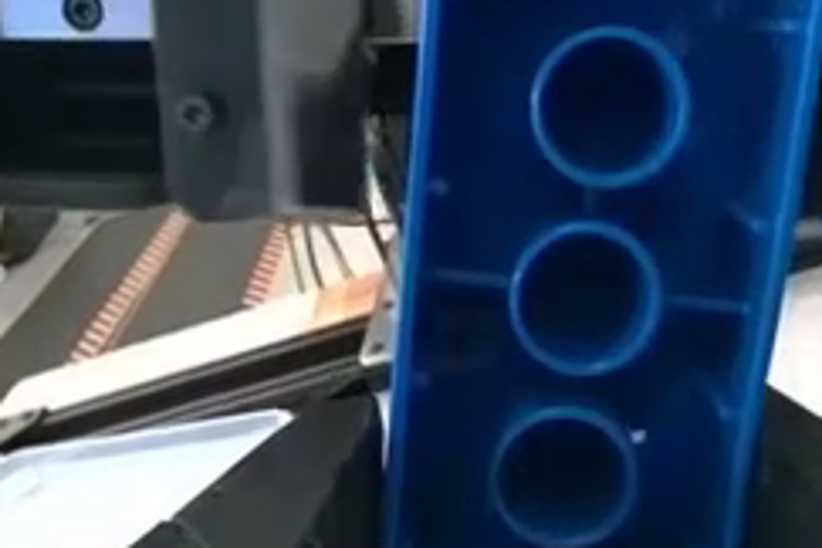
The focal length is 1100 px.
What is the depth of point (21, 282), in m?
4.197
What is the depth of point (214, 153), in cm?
15.7
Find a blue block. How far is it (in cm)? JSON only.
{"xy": [624, 38], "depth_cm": 8.7}
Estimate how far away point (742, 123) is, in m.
0.093
